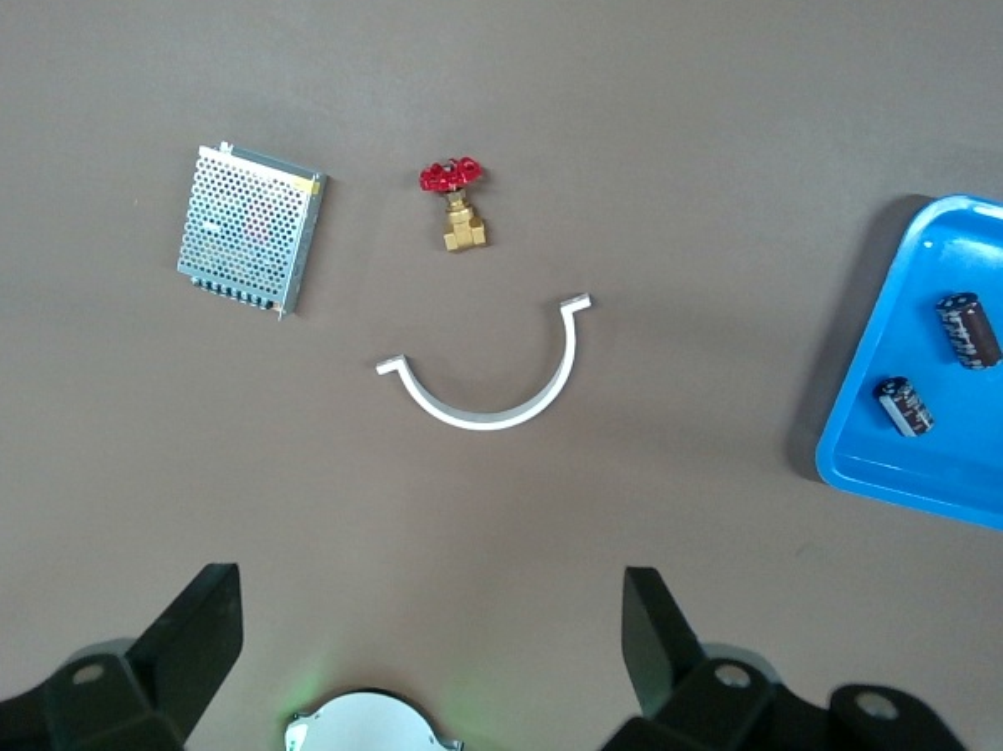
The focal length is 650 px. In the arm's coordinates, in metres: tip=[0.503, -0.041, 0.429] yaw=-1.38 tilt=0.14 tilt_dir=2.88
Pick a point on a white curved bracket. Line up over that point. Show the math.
White curved bracket: pixel (469, 420)
Going straight down, the gripper lands at: (490, 323)
Offset right in the image ~ -0.020 m
Offset up in the image ~ -0.089 m
Image right, in the arm's axes = (cos(yaw), sin(yaw)) = (cos(-1.38), sin(-1.38)) = (0.190, -0.982)
Image up, in the arm's axes = (-sin(yaw), cos(yaw)) = (0.982, 0.190)
Move = offset right * image right + offset up * image up = -0.020 * (0.190, -0.982) + (-0.089) * (0.982, 0.190) = (-0.091, 0.003) m
Target = tip + move = (0.503, -0.041) + (-0.091, 0.003) = (0.412, -0.038) m
Length of the move = sqrt((-0.091)**2 + 0.003**2) = 0.091 m
Lined up already (within 0.02 m)? 0.091 >= 0.02, so no
